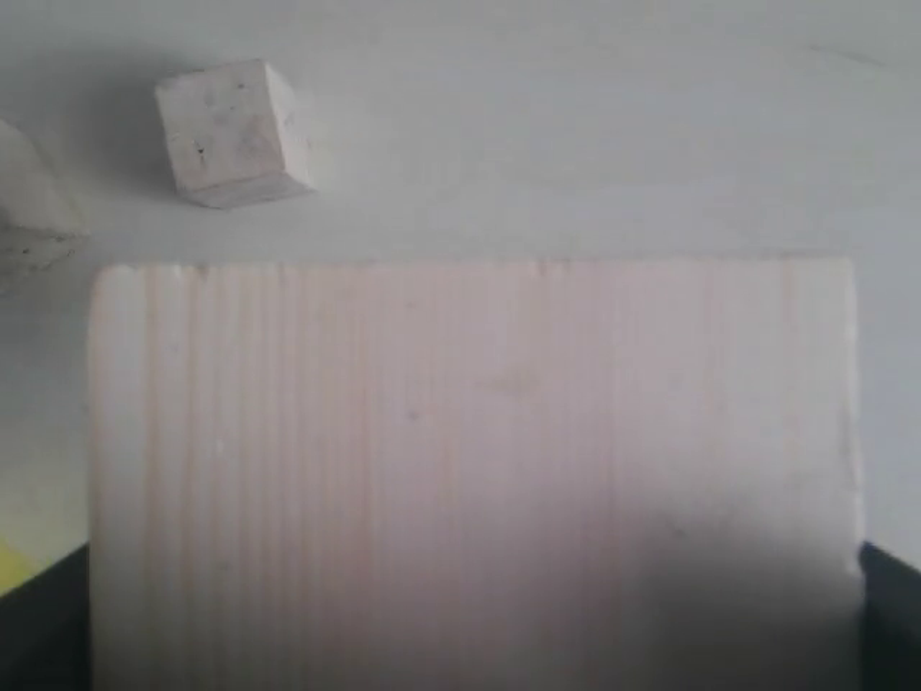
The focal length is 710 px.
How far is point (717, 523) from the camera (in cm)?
6.3
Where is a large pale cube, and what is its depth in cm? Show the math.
Position in the image: (232, 118)
Edge pixels: (220, 66), (249, 201)
Apparent size = √((249 - 220)² + (201 - 66)²) = 138 px
Physical size ≈ 4.8 cm
Distance from the camera = focal length × physical size / apparent size = 710 × 4.8 / 138 = 24.7 cm
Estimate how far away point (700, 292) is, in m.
0.064
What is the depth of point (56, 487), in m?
0.290
